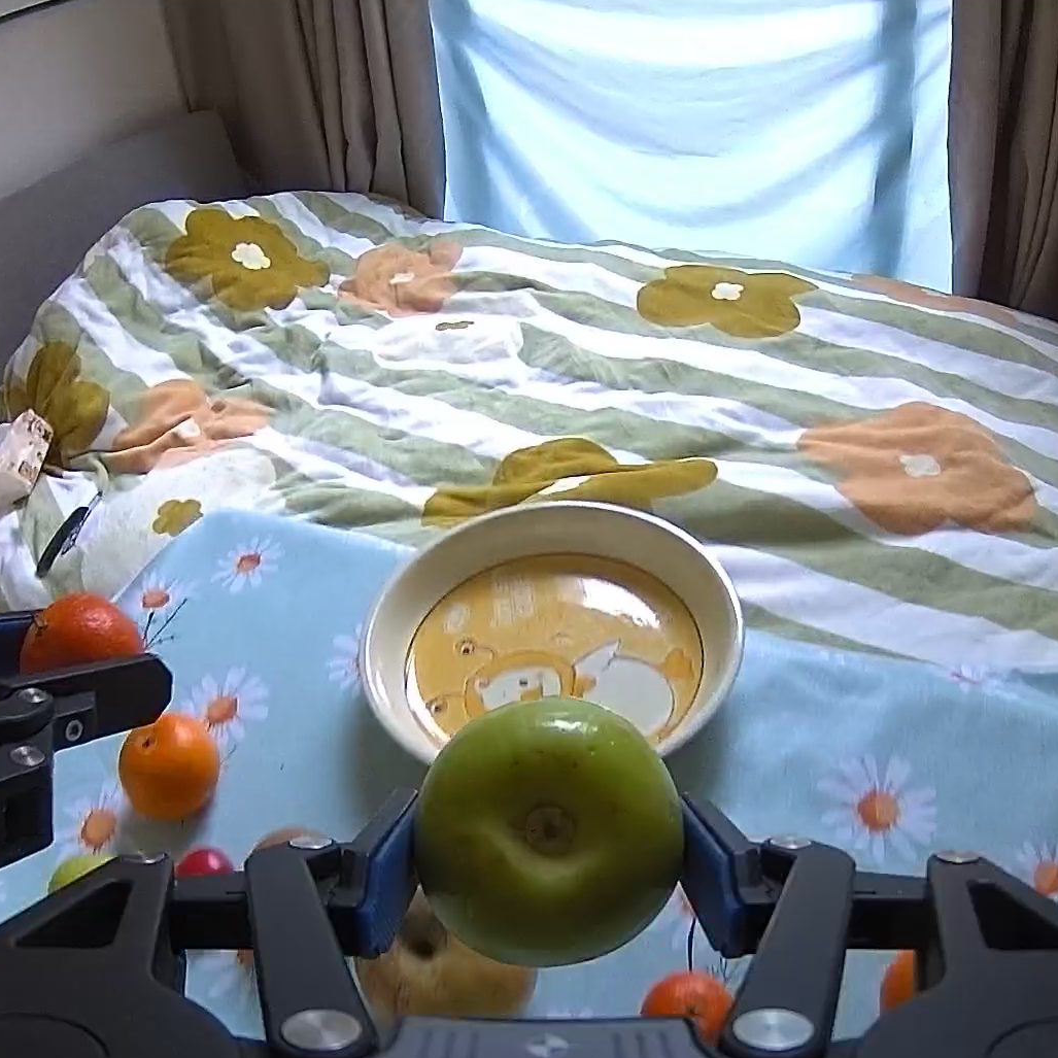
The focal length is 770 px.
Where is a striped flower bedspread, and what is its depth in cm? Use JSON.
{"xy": [908, 473], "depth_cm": 77.3}
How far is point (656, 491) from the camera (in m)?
0.758
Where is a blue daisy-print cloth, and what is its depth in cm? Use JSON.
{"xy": [1057, 775], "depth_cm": 32.8}
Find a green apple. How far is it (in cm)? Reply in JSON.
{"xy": [547, 821], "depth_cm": 11.4}
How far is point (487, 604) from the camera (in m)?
0.444
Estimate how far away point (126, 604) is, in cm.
47.6
